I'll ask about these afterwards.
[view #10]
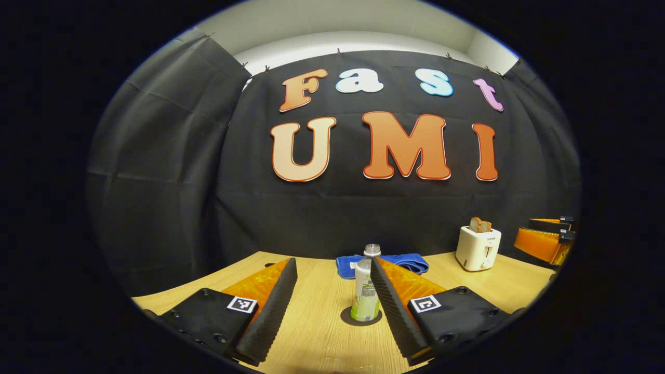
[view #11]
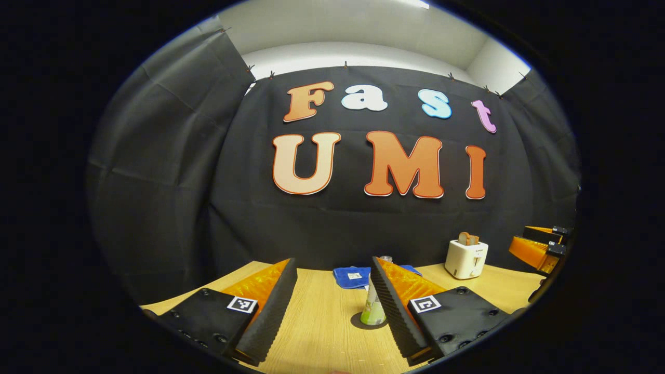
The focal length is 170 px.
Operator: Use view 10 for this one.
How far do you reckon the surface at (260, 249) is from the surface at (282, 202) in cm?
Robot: My estimate is 29.7 cm.
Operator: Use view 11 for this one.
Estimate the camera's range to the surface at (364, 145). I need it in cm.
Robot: I'd estimate 64.6 cm.
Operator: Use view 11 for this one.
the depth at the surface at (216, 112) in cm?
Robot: 63.1 cm or so.
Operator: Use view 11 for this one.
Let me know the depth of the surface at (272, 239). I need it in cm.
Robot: It's about 64.2 cm away.
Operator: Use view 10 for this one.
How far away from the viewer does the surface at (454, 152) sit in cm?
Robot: Approximately 50.1 cm.
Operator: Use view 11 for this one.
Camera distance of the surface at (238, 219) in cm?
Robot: I'd say 65.4 cm.
